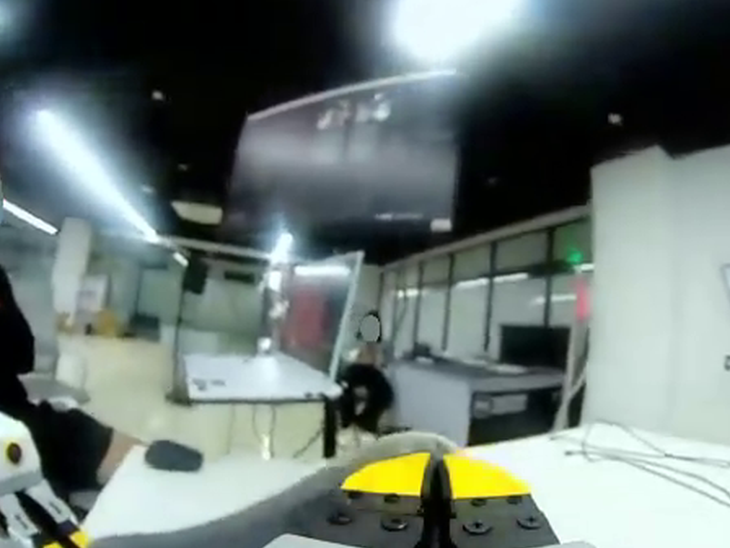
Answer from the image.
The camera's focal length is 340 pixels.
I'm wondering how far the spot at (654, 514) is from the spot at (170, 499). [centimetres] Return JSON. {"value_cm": 65}
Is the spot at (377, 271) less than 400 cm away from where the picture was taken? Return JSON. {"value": false}
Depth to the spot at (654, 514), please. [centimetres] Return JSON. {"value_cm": 26}
